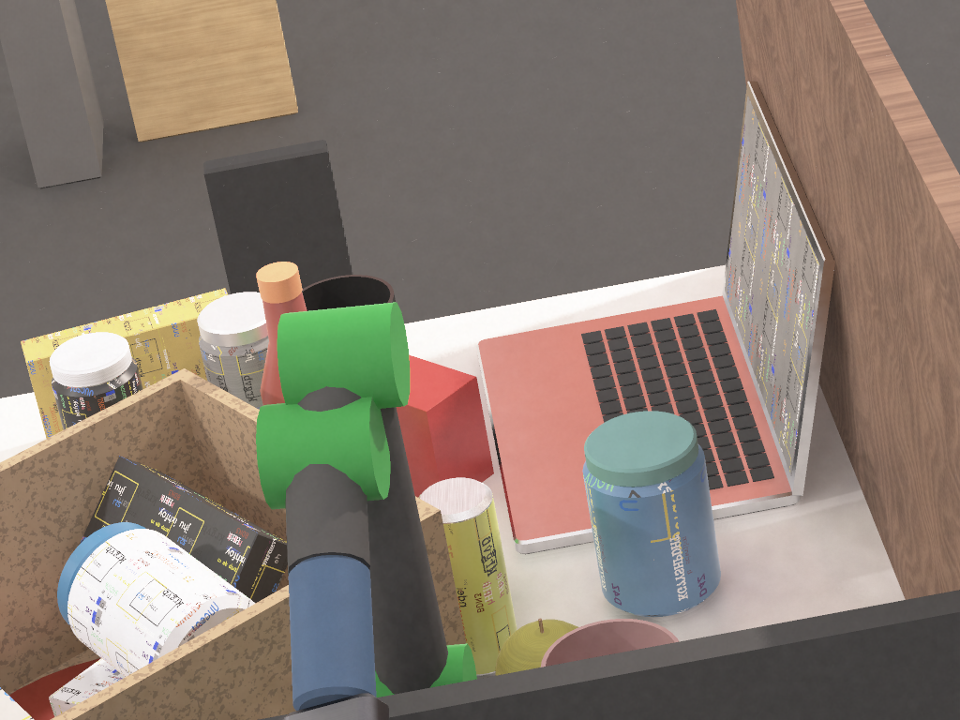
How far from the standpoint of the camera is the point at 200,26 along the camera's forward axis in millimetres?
4746

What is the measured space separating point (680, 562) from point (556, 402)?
1.004 feet

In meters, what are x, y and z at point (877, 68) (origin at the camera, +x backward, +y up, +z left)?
(-1.807, 0.175, -0.238)

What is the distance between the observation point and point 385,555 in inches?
65.66

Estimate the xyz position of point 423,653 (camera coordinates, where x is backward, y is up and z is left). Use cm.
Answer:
(-171.0, -16.7, 3.2)

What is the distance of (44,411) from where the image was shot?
239.2 cm

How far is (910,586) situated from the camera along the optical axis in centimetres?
202.8

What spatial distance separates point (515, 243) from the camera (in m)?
4.333

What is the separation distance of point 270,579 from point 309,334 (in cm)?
43.4

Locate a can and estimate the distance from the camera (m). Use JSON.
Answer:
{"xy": [476, 566], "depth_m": 2.018}

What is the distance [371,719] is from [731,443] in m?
0.784

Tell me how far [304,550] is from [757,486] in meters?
0.697

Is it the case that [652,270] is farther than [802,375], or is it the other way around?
[652,270]

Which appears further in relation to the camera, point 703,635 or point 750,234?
point 750,234

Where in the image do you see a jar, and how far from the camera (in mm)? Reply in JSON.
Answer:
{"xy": [651, 514], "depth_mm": 2045}

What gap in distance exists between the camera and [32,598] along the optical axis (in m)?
2.119

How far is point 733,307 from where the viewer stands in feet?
7.884

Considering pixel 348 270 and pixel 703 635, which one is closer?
pixel 703 635

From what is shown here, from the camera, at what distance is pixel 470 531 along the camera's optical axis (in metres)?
2.004
